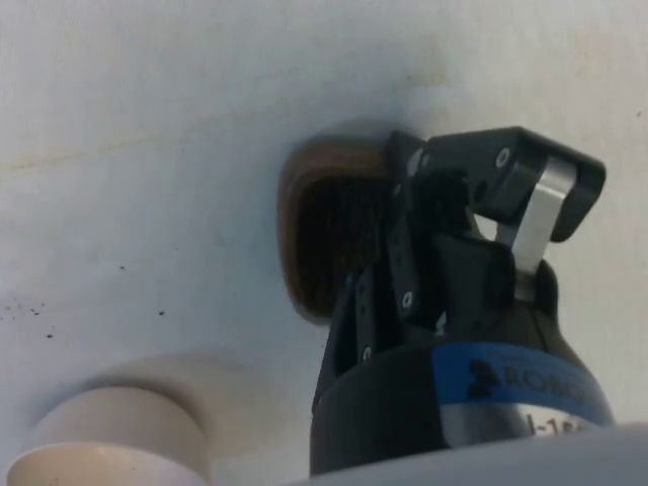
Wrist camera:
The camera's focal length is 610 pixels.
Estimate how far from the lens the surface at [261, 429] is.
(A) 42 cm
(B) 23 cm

(A) 42 cm

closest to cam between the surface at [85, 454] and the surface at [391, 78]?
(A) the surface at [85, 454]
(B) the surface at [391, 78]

(B) the surface at [391, 78]

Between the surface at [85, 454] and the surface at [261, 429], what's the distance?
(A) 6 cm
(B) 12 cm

(B) 12 cm

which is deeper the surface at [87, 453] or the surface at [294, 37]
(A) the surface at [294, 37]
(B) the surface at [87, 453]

(B) the surface at [87, 453]

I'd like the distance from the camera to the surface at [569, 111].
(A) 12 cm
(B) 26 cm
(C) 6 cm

(B) 26 cm

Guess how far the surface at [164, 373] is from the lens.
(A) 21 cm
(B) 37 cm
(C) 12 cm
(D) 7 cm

(B) 37 cm

